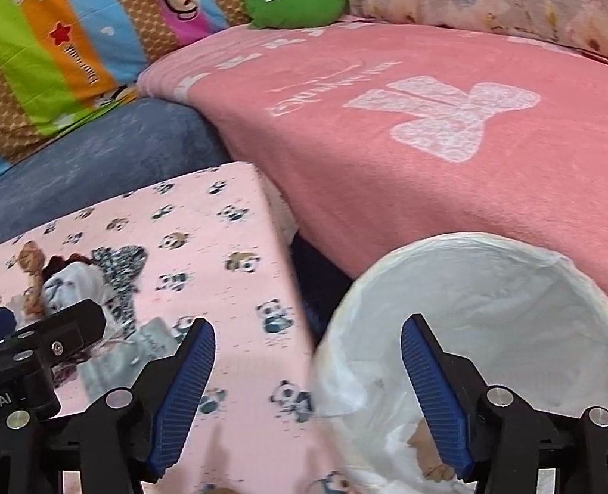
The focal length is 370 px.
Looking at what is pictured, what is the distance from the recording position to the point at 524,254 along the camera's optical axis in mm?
282

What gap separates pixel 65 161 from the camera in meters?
0.731

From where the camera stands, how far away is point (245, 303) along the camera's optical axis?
1.040 ft

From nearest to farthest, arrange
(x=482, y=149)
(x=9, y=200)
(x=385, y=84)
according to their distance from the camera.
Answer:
(x=482, y=149) < (x=385, y=84) < (x=9, y=200)

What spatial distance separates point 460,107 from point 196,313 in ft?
1.344

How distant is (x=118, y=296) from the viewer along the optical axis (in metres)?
0.343

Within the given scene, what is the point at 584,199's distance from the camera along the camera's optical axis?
28.0 centimetres

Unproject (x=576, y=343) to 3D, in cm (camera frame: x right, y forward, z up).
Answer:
(23.9, 25.2, -8.7)

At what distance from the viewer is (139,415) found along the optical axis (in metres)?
0.073

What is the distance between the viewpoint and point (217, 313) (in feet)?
1.029

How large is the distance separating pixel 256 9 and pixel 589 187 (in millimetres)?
1132

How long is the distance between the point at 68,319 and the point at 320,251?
1.593ft

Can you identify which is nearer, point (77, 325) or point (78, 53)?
point (77, 325)

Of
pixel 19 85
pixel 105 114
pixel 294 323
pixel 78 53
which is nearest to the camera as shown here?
pixel 294 323

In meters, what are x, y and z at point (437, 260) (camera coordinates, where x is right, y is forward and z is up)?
(0.119, 0.316, -0.012)

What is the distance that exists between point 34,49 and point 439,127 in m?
0.972

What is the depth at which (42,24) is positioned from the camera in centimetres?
64.3

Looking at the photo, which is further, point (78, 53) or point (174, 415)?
point (78, 53)

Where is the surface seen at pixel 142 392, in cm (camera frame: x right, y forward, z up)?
(-4.0, 8.0, -3.6)

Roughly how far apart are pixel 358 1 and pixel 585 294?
1115 mm

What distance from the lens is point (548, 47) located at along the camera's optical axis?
61.0cm

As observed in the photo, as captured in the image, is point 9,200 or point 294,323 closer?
point 294,323

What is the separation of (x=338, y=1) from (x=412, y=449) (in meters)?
1.209
